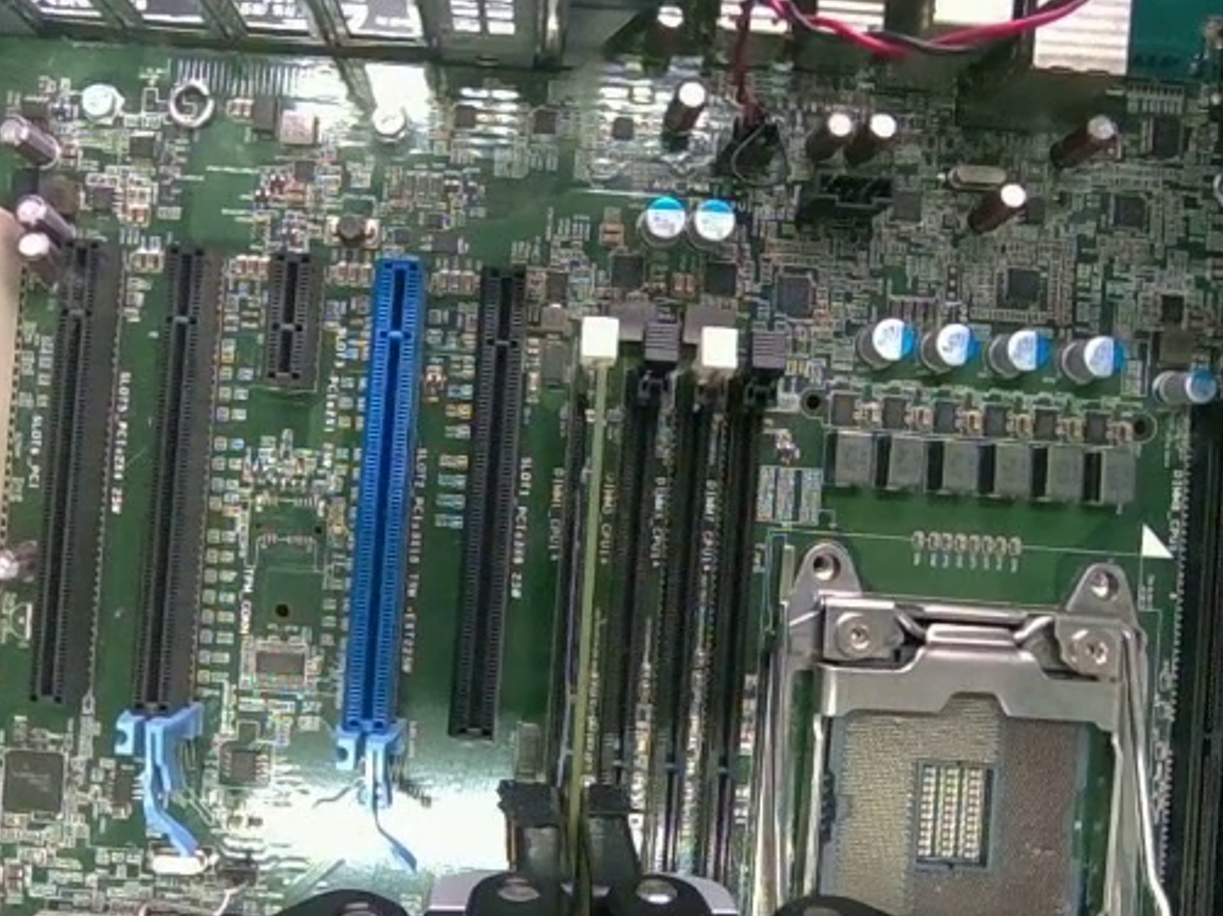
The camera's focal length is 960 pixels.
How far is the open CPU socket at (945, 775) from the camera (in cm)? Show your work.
True span ≈ 7.7 cm
Edge pixels: (757, 760), (1148, 792)
Span in pixels = √((1148 - 757)² + (792 - 760)²) = 392 px
Depth = focal length · true span / span in pixels = 960 · 7.7 / 392 = 18.9 cm
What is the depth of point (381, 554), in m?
0.18
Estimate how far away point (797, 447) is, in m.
0.19
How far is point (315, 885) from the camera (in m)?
0.19
